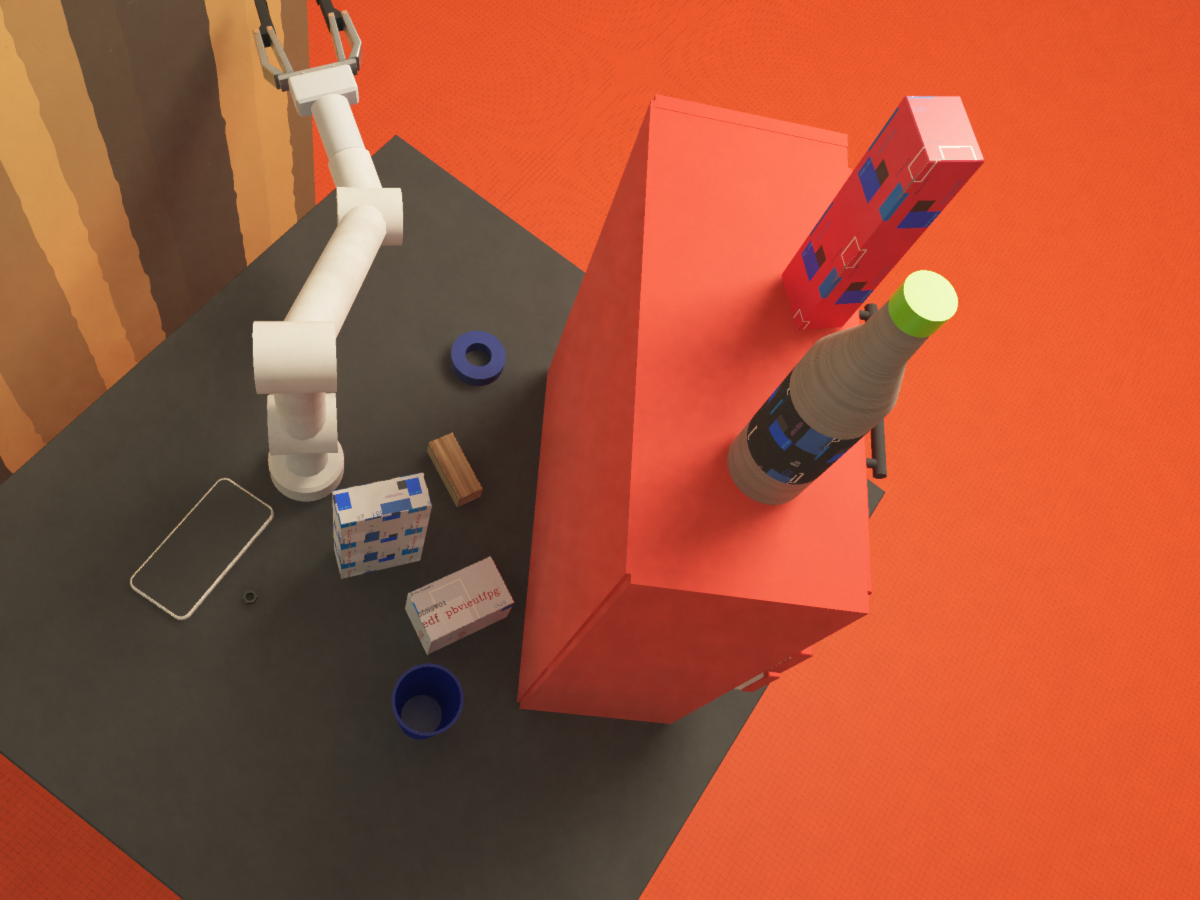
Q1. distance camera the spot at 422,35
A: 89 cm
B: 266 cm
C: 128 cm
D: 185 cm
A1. B

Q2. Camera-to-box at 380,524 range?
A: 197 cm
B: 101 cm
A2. B

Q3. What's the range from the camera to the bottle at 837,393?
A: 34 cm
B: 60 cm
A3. B

